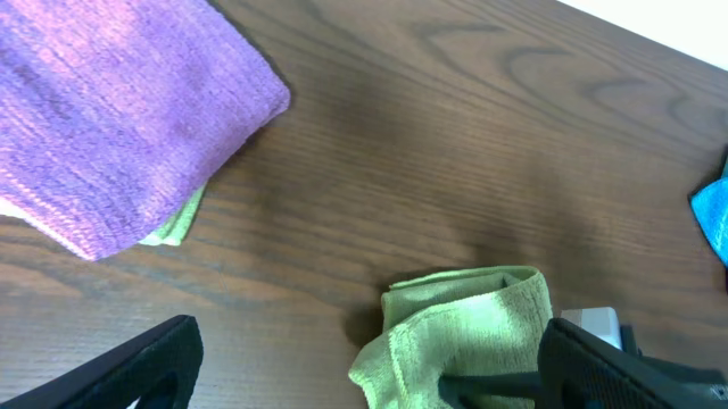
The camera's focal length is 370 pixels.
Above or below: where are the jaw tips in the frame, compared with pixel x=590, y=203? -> below
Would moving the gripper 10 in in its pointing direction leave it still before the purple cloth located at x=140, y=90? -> no
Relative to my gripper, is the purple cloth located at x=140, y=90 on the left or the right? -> left
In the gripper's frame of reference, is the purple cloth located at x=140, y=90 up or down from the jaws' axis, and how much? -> up 1.6 in
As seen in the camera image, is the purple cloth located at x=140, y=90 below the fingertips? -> no
